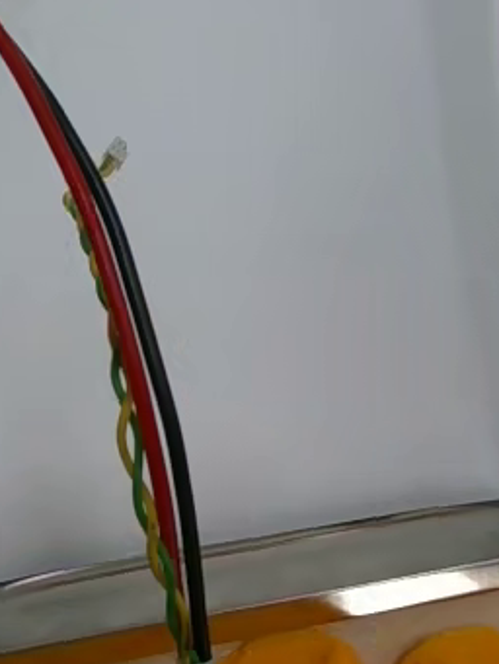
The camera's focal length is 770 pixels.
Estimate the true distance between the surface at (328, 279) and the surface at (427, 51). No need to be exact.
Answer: 0.08 m.
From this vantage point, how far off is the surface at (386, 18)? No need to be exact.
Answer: 0.24 m.
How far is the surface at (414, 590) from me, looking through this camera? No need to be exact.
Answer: 0.24 m.
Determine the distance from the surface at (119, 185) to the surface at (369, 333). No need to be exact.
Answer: 0.09 m.
